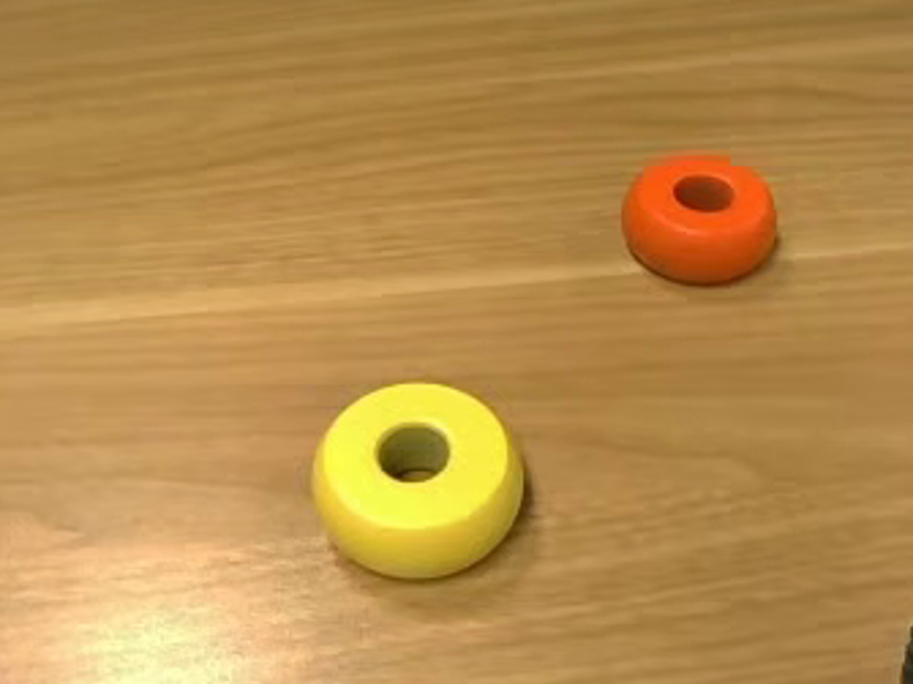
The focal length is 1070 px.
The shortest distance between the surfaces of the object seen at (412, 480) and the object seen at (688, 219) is 7.9 cm.
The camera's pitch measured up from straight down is 44°.
